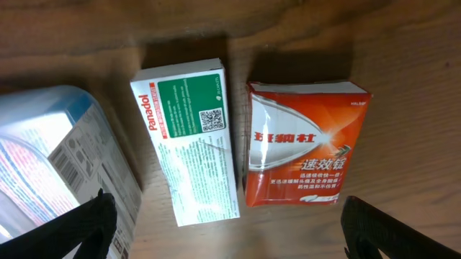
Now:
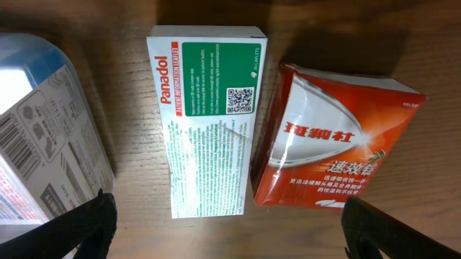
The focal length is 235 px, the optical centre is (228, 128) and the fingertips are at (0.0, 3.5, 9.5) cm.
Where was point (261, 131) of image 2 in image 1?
[245, 141]
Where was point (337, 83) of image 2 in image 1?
[289, 94]
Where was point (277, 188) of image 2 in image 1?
[261, 190]
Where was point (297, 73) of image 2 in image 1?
[253, 91]
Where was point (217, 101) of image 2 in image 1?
[193, 122]
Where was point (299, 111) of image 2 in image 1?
[262, 122]
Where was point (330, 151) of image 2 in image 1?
[299, 152]
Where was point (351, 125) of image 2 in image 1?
[310, 127]
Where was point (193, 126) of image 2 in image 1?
[178, 146]
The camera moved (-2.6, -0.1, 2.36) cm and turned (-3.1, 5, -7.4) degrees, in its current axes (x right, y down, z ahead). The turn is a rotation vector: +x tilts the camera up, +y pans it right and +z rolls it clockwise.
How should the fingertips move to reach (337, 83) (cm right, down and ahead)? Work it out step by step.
In image 1: (289, 94)
Lens distortion: small
Without the rotation = (289, 94) rotated by (3.1, -5, 7.4) degrees = (273, 88)
Disparity in x = 273 − 337 = -64 px
Pixels from centre = 273 − 228 = 45 px
Depth = (focal length × move right − pixels from centre × move ahead) ÷ disparity = (235 × (-2.6) − 45 × 2.36) ÷ (-64) = (-611 − 106.2) ÷ (-64) = -717.2 ÷ (-64) = 11.2 cm
Right of the camera = (x − centre x) × depth ÷ focal length = (337 − 228) × 11.2 ÷ 235 = 5.2 cm
Down from the camera = (y − centre y) × depth ÷ focal length = (83 − 128) × 11.2 ÷ 235 = -2.1 cm
Offset = (right, down, depth) − fingertips = (5.2, -2.1, 11.2) − (0.0, 3.5, 9.5) = (5.2, -5.6, 1.7) cm
Between the fingers? no
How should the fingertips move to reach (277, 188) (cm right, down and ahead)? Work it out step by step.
In image 1: (261, 190)
Lens distortion: small
Without the rotation = (261, 190) rotated by (3.1, -5, 7.4) degrees = (233, 179)
Disparity in x = 233 − 277 = -44 px
Pixels from centre = 233 − 228 = 5 px
Depth = (focal length × move right − pixels from centre × move ahead) ÷ disparity = (235 × (-2.6) − 5 × 2.36) ÷ (-44) = (-611 − 11.8) ÷ (-44) = -622.8 ÷ (-44) = 14.2 cm
Right of the camera = (x − centre x) × depth ÷ focal length = (277 − 228) × 14.2 ÷ 235 = 3.0 cm
Down from the camera = (y − centre y) × depth ÷ focal length = (188 − 128) × 14.2 ÷ 235 = 3.6 cm
Offset = (right, down, depth) − fingertips = (3.0, 3.6, 14.2) − (0.0, 3.5, 9.5) = (3.0, 0.1, 4.7) cm
Between the fingers? no
